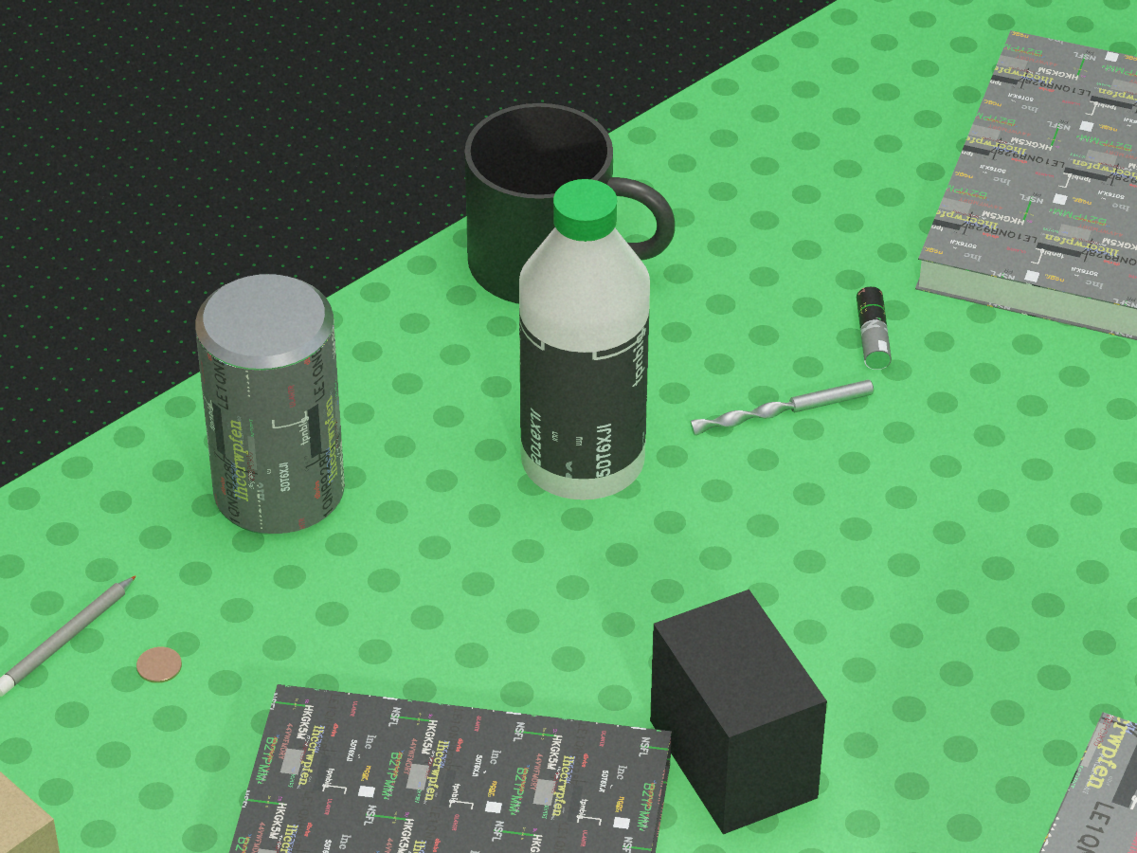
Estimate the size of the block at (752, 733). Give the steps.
Actual size ~ 10.4 cm
Edge pixels: (676, 615), (798, 805)
Size in the image = sqrt((798 - 676)**2 + (805 - 615)**2) = 226 px
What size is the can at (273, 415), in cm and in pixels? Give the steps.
Actual size ~ 13.2 cm
Edge pixels: (259, 275), (286, 534)
Size in the image = sqrt((286 - 259)**2 + (534 - 275)**2) = 260 px
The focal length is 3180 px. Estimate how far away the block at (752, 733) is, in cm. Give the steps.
Depth = focal length * actual size / size in the image = 3180 * 10.4 / 226 = 146.3 cm
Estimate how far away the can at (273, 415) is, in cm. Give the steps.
Depth = focal length * actual size / size in the image = 3180 * 13.2 / 260 = 161.4 cm
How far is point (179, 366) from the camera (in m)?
2.858
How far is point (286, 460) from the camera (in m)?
1.543
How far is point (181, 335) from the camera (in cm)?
288.6
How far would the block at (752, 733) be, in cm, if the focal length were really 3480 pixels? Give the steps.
Depth = focal length * actual size / size in the image = 3480 * 10.4 / 226 = 160.1 cm
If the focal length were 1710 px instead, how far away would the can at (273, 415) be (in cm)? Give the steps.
Depth = focal length * actual size / size in the image = 1710 * 13.2 / 260 = 86.8 cm
